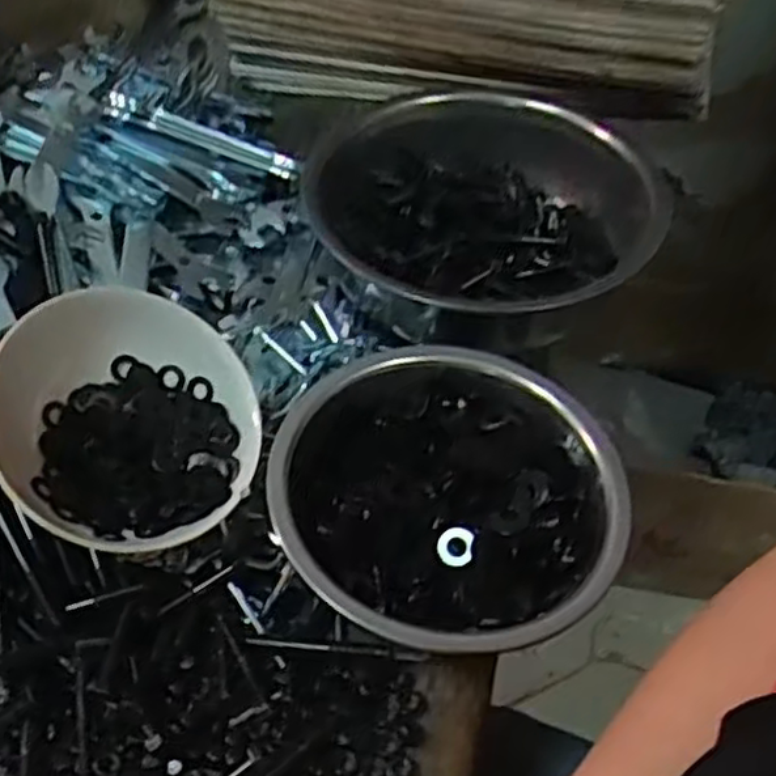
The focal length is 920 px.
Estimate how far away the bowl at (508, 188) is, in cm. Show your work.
Opposite edges: (302, 202), (672, 202)
Real size: about 23.7 cm
Size in pixels = 672 - 302 = 370 px
Distance = focal length * real size / size in pixels = 920 * 23.7 / 370 = 58.9 cm
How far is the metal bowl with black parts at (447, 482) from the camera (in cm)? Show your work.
Opposite edges: (265, 499), (631, 499)
Real size: about 18.5 cm
Size in pixels = 631 - 265 = 366 px
Distance = focal length * real size / size in pixels = 920 * 18.5 / 366 = 46.5 cm
